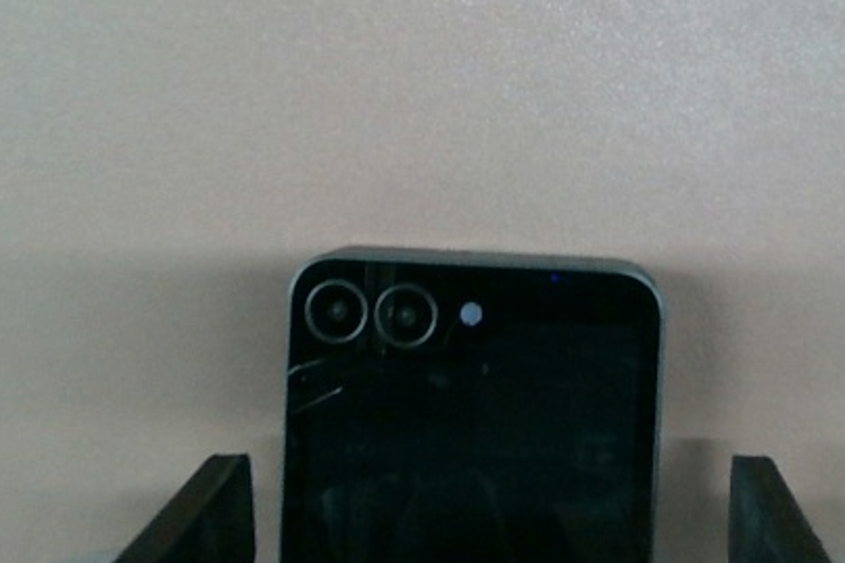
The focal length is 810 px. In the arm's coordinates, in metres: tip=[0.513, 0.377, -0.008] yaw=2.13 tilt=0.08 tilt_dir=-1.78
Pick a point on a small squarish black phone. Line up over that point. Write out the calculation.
Small squarish black phone: at (472, 461)
Where the gripper would land: (492, 475)
Gap right in the image ≈ -0.001 m
Gap up in the image ≈ 0.011 m
Image right, in the arm's axes = (cos(yaw), sin(yaw)) = (cos(2.13), sin(2.13)) = (-0.531, 0.848)
Image up, in the arm's axes = (-sin(yaw), cos(yaw)) = (-0.848, -0.531)
Move = gap right * image right + gap up * image up = -0.001 * (-0.531, 0.848) + 0.011 * (-0.848, -0.531) = (-0.009, -0.007) m
New position = tip + move = (0.513, 0.377) + (-0.009, -0.007) = (0.504, 0.370) m
Distance to move = sqrt((-0.009)^2 + (-0.007)^2) = 0.011 m
Lined up already (within 0.02 m)? 0.011 < 0.02, so yes
